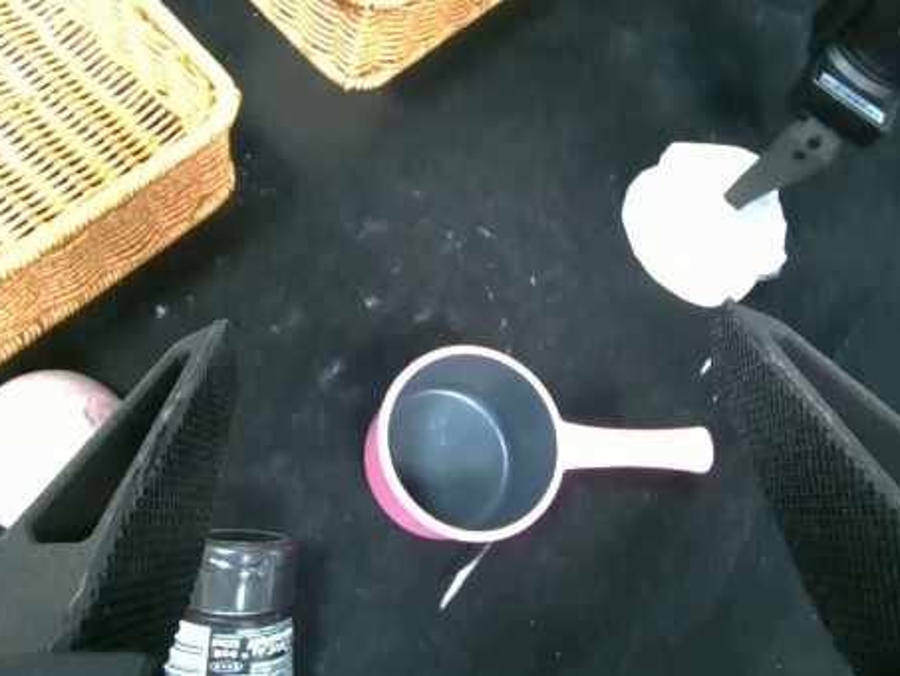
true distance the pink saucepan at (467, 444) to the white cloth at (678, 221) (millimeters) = 205
